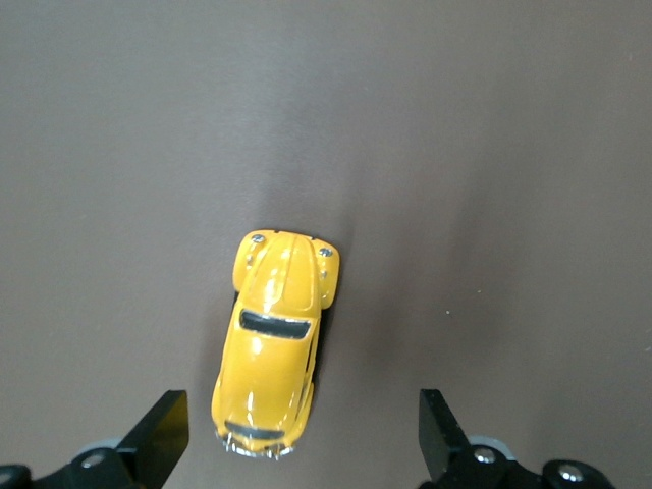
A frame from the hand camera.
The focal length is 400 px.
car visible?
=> Yes
